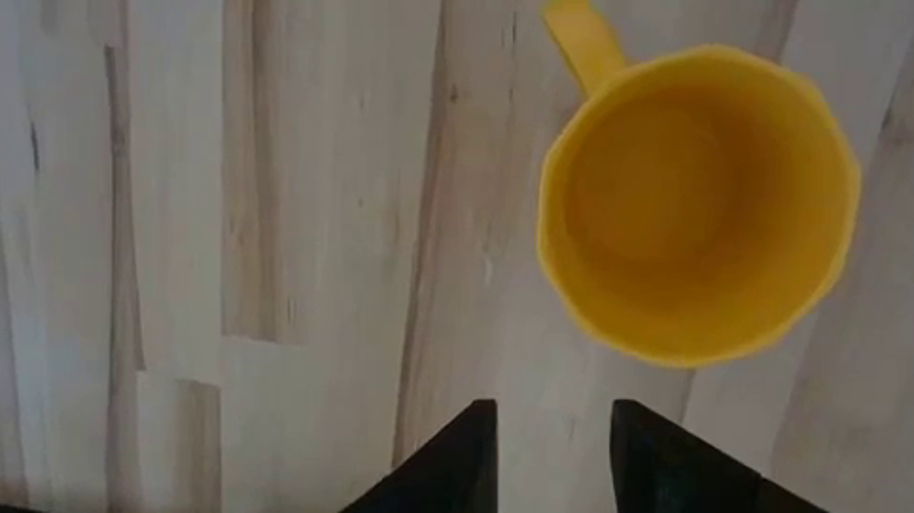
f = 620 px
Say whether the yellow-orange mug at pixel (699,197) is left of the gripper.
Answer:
No
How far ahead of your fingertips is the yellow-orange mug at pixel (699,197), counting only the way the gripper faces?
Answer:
0.164 m from the fingertips.
